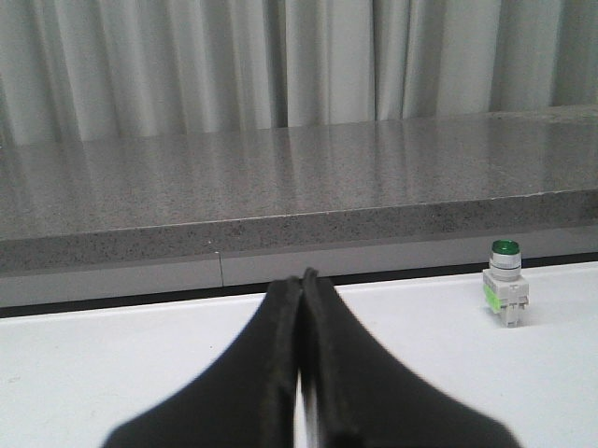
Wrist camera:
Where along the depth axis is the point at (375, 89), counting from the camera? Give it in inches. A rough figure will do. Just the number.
45
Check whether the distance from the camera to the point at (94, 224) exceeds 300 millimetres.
yes
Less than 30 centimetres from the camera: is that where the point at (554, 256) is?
no
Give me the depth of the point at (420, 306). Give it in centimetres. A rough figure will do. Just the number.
50
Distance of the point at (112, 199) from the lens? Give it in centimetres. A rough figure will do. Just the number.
62
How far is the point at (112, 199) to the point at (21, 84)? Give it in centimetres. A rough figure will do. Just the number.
64
